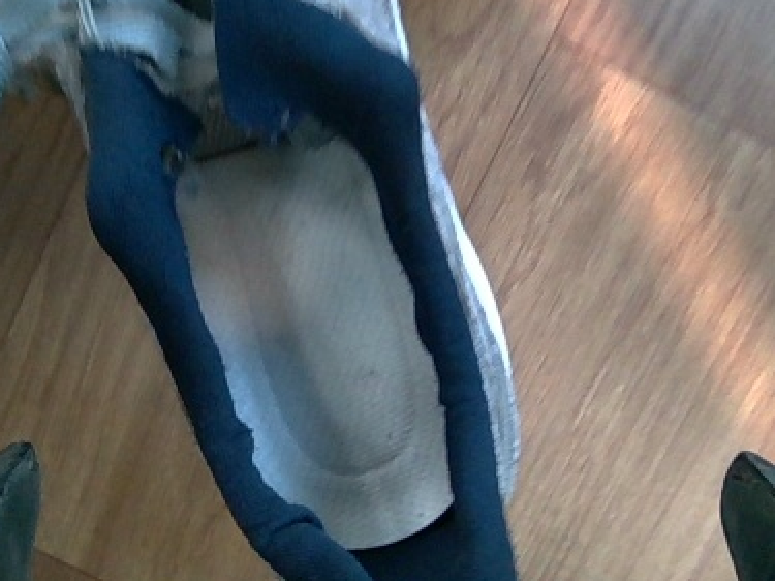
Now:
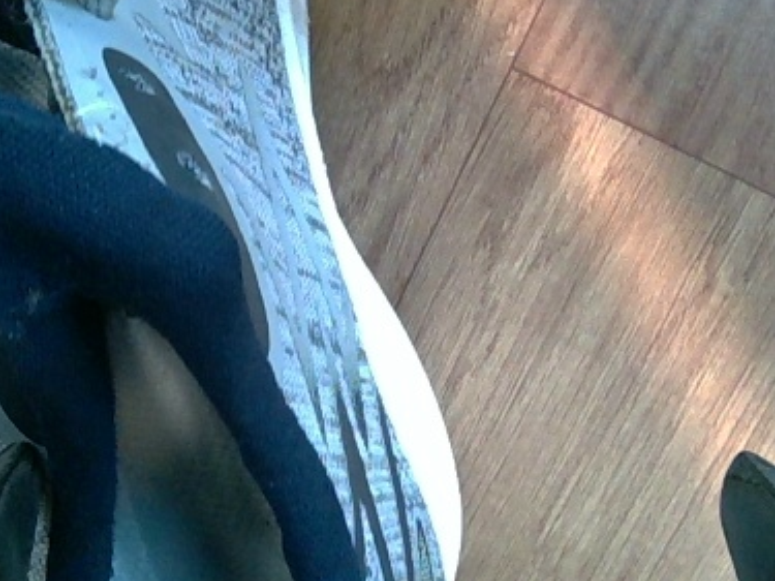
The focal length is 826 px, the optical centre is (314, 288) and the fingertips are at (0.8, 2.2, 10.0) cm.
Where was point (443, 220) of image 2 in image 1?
[497, 158]
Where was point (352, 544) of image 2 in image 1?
[469, 326]
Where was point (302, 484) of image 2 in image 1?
[440, 269]
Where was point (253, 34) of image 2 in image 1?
out of view
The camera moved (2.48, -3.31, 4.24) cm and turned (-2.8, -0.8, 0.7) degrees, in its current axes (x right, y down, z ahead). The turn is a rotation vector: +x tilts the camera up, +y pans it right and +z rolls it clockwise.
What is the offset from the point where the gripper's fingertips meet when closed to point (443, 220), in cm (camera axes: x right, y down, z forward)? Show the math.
In image 1: (497, 158)
Lens distortion: small
Corrected for the turn = (497, 158) rotated by (2.8, 0.8, -0.7) degrees = (509, 113)
Parallax in y = 113 − 220 = -107 px
Pixels from centre = 113 − 288 = -175 px
Depth = (focal length × move down − pixels from centre × move ahead) ÷ parallax = (826 × (-3.31) − (-175) × 4.24) ÷ (-107) = (-2734.06 − (-742)) ÷ (-107) = -1992.06 ÷ (-107) = 18.6 cm
Right of the camera = (x − centre x) × depth ÷ focal length = (443 − 314) × 18.6 ÷ 826 = 2.9 cm
Down from the camera = (y − centre y) × depth ÷ focal length = (220 − 288) × 18.6 ÷ 826 = -1.5 cm
From the fingertips = (right, down, depth) − fingertips = (2.9, -1.5, 18.6) − (0.8, 2.2, 10.0) = (2.1, -3.7, 8.6) cm
Would the fingertips close on that exact spot? no
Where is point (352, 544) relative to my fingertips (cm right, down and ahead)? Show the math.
In image 1: (469, 326)
Lens distortion: small
Corrected for the turn = (469, 326) rotated by (2.8, 0.8, -0.7) degrees = (481, 284)
Parallax in y = 284 − 544 = -260 px
Pixels from centre = 284 − 288 = -4 px
Depth = (focal length × move down − pixels from centre × move ahead) ÷ parallax = (826 × (-3.31) − (-4) × 4.24) ÷ (-260) = (-2734.06 − (-16.96)) ÷ (-260) = -2717.1 ÷ (-260) = 10.5 cm
Right of the camera = (x − centre x) × depth ÷ focal length = (352 − 314) × 10.5 ÷ 826 = 0.5 cm
Down from the camera = (y − centre y) × depth ÷ focal length = (544 − 288) × 10.5 ÷ 826 = 3.3 cm
From the fingertips = (right, down, depth) − fingertips = (0.5, 3.3, 10.5) − (0.8, 2.2, 10.0) = (-0.3, 1.1, 0.5) cm
Would the fingertips close on that exact spot? maybe
